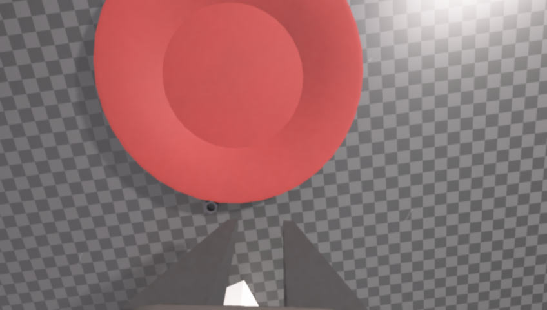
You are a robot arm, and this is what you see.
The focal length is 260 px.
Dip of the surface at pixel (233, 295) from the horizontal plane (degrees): 90
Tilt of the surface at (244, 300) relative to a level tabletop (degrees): 89
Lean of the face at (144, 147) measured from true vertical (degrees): 69
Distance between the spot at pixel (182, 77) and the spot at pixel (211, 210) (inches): 4
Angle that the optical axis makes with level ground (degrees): 78
